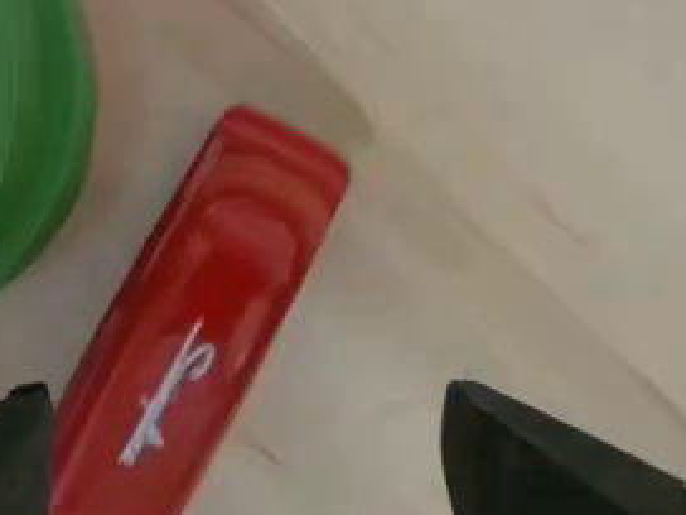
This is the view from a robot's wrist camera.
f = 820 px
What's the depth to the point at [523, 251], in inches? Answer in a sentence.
The estimated depth of the point at [523, 251] from the camera is 9.3 in.

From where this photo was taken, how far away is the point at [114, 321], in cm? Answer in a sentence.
From the lens, the point at [114, 321] is about 17.6 cm away.

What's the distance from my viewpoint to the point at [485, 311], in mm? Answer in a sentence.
The point at [485, 311] has a depth from the camera of 236 mm.

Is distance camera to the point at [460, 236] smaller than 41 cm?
yes

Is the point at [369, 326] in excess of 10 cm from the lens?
yes

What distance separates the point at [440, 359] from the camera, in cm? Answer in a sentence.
Looking through the camera, the point at [440, 359] is about 23.6 cm away.

